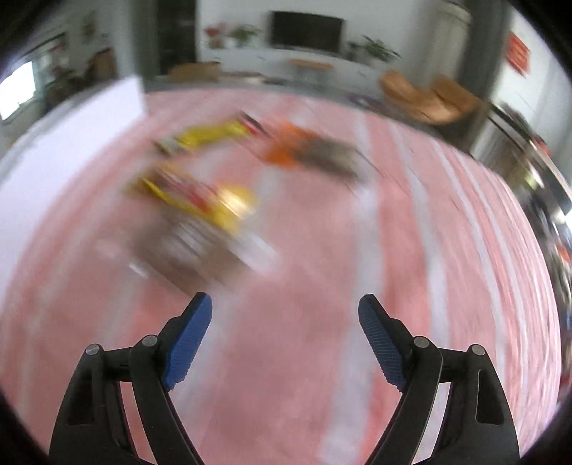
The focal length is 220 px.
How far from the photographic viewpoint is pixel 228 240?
0.186m

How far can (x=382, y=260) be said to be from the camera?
192 millimetres

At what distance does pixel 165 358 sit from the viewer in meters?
0.061

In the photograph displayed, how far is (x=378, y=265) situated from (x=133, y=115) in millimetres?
489

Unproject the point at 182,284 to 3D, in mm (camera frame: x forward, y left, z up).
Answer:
(162, 81, -38)

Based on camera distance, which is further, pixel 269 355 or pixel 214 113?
pixel 214 113

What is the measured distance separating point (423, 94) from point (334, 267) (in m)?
1.947

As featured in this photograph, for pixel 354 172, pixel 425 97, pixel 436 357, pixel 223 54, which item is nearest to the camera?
pixel 436 357

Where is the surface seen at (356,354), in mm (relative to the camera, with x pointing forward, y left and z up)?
(142, -54, -86)

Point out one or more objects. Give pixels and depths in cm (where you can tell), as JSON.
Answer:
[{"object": "yellow-and-red packet", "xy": [200, 200], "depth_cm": 18.5}, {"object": "yellow packet", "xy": [211, 134], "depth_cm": 27.7}, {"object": "television", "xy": [307, 32]}, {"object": "orange-and-dark packet", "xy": [304, 150], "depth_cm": 27.8}]

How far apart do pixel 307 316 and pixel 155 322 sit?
0.117 m

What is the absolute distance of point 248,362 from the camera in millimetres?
134

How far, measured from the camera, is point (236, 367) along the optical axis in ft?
0.428

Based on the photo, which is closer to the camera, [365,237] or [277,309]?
[277,309]

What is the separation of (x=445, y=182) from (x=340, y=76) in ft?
8.155

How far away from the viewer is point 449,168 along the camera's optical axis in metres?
0.330

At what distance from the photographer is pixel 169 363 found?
0.198ft

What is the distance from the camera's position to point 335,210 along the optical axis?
8.83 inches
